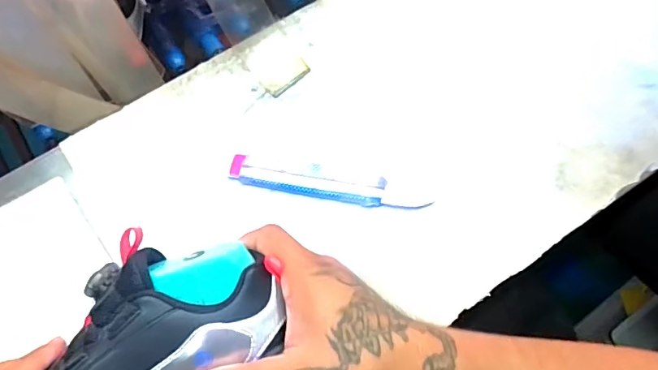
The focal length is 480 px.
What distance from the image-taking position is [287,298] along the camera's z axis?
0.293 meters

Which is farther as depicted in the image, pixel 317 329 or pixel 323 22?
pixel 323 22

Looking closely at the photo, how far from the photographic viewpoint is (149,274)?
0.925 ft

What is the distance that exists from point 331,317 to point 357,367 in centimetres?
3.1

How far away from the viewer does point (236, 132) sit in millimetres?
411

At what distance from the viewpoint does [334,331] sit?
27.6 cm

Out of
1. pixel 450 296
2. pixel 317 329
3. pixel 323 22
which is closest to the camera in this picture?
pixel 317 329

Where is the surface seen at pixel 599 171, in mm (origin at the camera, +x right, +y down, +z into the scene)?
(228, -11, 403)

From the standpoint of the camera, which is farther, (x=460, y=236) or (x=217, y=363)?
(x=460, y=236)

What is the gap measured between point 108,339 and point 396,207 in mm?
226

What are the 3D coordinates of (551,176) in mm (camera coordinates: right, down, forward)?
(186, -7, 398)

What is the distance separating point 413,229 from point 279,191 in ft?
0.374

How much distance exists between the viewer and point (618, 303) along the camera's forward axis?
0.960 meters

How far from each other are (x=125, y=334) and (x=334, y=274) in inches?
4.93

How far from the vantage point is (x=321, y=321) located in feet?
0.912

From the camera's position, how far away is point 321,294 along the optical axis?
28.3cm

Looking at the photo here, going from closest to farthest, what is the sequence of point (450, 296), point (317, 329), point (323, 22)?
point (317, 329)
point (450, 296)
point (323, 22)

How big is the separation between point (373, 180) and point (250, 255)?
129mm

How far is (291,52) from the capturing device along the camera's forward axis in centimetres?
42.6

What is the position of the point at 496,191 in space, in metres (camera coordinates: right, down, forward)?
(0.139, 0.005, 0.397)

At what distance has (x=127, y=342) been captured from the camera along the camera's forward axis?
10.74 inches

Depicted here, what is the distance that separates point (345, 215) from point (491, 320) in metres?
0.214

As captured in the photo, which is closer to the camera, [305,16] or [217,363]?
[217,363]
